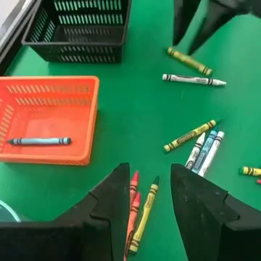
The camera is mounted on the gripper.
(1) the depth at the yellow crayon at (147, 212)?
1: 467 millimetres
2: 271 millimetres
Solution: 2
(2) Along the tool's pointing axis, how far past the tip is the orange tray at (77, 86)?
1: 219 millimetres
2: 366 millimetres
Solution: 1
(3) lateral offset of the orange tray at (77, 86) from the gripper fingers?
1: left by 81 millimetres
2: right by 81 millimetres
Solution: 1
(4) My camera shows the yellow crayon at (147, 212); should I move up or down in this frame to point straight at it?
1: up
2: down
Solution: 2
